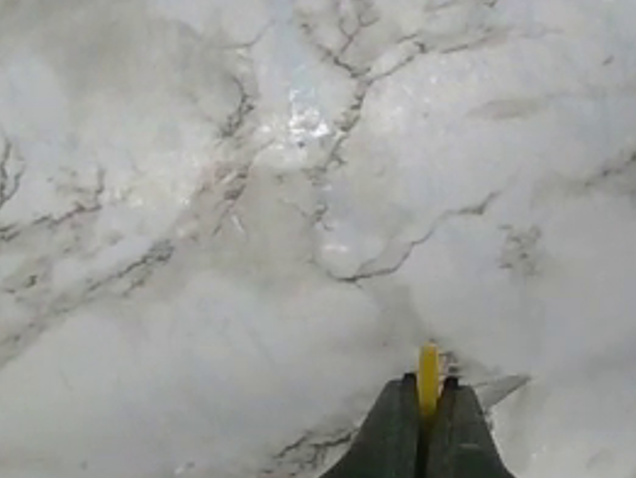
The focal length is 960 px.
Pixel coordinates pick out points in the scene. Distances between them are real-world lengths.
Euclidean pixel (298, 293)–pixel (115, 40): 3.7 inches.
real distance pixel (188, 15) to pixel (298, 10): 1.3 inches.
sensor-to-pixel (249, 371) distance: 11.9 inches.
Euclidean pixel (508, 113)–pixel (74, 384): 6.4 inches.
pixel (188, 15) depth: 11.8 inches.
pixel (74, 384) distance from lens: 12.6 inches.
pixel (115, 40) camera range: 12.1 inches.
